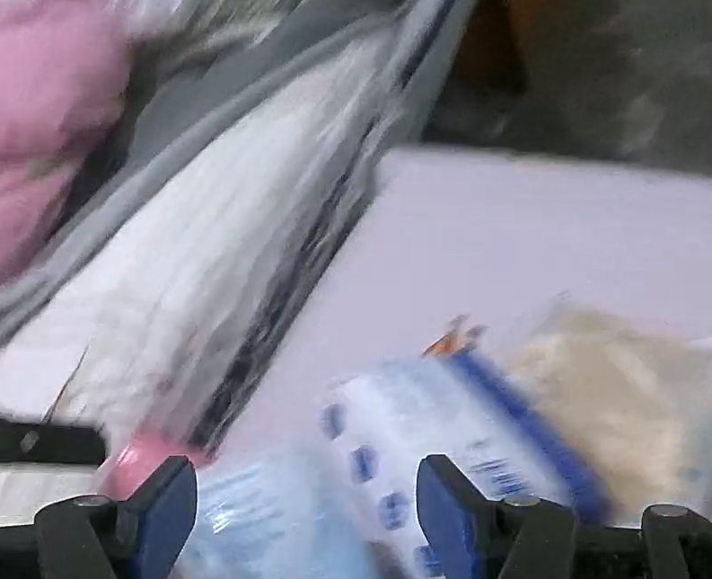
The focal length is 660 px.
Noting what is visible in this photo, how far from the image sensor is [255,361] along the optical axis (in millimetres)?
403

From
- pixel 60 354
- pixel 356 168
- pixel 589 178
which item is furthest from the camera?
pixel 356 168

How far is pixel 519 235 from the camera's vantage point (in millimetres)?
407

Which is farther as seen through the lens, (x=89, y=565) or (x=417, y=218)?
(x=417, y=218)

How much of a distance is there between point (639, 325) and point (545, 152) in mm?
891

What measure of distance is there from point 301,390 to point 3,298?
22.2 centimetres

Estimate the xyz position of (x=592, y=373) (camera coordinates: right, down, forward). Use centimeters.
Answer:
(11.2, 3.9, 30.1)

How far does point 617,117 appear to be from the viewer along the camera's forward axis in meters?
1.161

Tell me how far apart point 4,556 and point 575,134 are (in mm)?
1227

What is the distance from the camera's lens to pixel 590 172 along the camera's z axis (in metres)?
0.425

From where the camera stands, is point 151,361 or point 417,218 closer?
point 151,361

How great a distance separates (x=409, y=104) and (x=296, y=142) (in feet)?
0.496

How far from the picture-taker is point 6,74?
51.7 centimetres

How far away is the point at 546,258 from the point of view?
386 millimetres

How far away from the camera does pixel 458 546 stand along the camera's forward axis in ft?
0.316

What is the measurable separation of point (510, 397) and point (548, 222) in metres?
0.170

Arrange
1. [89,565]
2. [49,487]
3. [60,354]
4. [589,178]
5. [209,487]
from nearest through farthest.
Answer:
[89,565]
[209,487]
[49,487]
[60,354]
[589,178]

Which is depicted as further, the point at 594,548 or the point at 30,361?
the point at 30,361

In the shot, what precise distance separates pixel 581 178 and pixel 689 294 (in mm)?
121

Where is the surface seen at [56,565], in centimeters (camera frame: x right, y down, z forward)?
(-3.6, 3.4, 7.1)

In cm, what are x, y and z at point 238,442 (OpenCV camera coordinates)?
(-6.7, 8.8, 37.3)

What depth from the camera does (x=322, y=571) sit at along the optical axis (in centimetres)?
23.1

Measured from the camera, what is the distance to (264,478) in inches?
9.77
